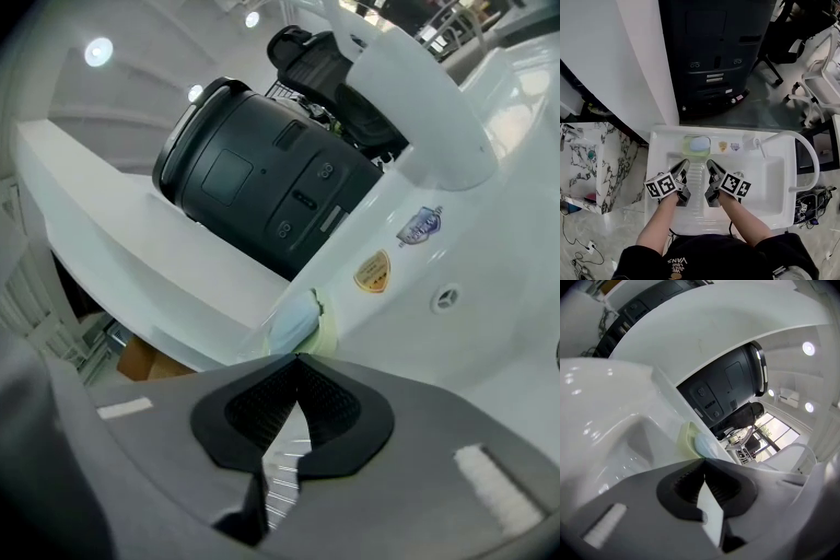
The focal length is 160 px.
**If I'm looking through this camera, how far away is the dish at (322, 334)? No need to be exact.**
14 centimeters from the camera.

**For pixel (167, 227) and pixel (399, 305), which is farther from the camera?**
pixel (167, 227)

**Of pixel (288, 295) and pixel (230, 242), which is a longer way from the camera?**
Pixel (230, 242).

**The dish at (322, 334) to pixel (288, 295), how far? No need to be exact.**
Roughly 10 centimeters in a straight line.

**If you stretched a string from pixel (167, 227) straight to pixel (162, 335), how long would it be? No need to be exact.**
Approximately 90 centimeters.

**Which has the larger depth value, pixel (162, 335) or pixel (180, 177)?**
My answer is pixel (162, 335).

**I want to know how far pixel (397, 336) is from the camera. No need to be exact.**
It's 11 centimeters away.

